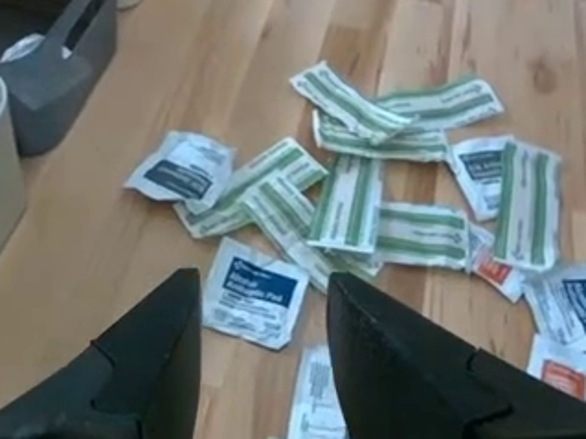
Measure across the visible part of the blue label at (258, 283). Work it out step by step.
True size ≈ 3.5 cm
Edge pixels: (229, 272), (292, 297)
Size in the image = √((292 - 229)² + (297 - 272)²) = 68 px
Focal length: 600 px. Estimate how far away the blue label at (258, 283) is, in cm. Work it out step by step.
Distance from the camera = focal length × true size / size in the image = 600 × 3.5 / 68 = 30.9 cm
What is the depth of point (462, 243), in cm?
32.7
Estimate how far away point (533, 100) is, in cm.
39.4
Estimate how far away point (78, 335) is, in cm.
29.4
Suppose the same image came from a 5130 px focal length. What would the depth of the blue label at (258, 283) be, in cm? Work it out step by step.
Distance from the camera = focal length × true size / size in the image = 5130 × 3.5 / 68 = 264.0 cm
